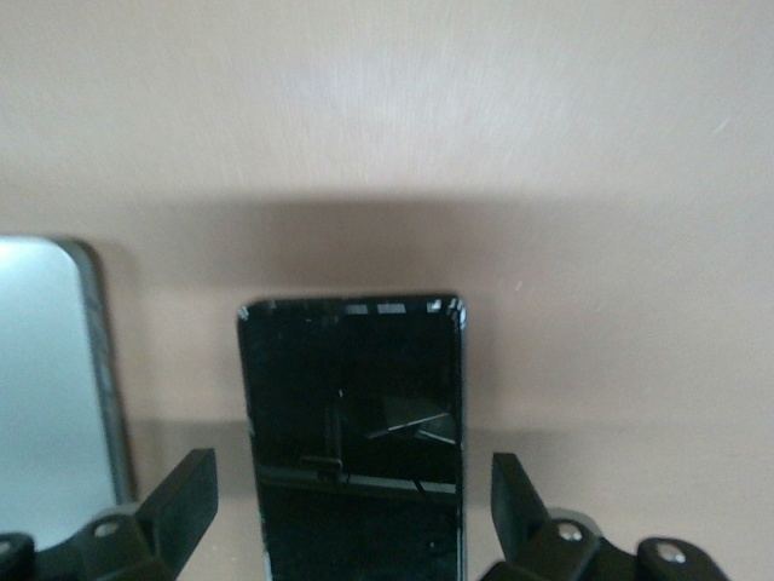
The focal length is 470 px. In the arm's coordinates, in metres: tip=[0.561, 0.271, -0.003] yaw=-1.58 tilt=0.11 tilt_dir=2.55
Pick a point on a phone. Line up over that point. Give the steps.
Phone: pixel (353, 424)
Spot straight below the gripper: (359, 462)
Error right in the picture ≈ 0.000 m
Error up in the picture ≈ 0.021 m
Picture right, in the arm's axes = (cos(yaw), sin(yaw)) = (cos(-1.58), sin(-1.58)) = (-0.009, -1.000)
Picture up, in the arm's axes = (-sin(yaw), cos(yaw)) = (1.000, -0.009)
Move = error right × picture right + error up × picture up = 0.000 × (-0.009, -1.000) + 0.021 × (1.000, -0.009) = (0.021, 0.000) m
Goal = tip + move = (0.561, 0.271) + (0.021, 0.000) = (0.582, 0.271) m
Length of the move = √(0.021² + 0.000²) = 0.021 m
Lined up before the move (within 0.02 m)? 0.021 ≥ 0.02, so no
